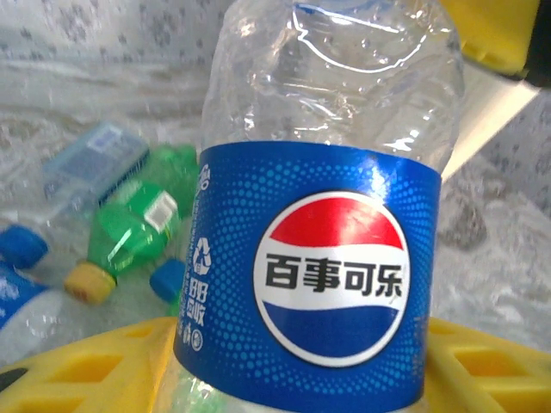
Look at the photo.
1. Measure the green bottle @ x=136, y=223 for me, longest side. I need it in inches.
I make the green bottle @ x=136, y=223 about 5.9in.
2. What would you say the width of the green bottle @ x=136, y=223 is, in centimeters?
5.6cm
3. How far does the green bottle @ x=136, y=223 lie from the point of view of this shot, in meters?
Roughly 0.255m.
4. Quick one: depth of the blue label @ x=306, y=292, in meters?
I'd estimate 0.056m.
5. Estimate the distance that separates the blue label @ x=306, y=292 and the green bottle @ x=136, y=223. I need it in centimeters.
About 22.9cm.
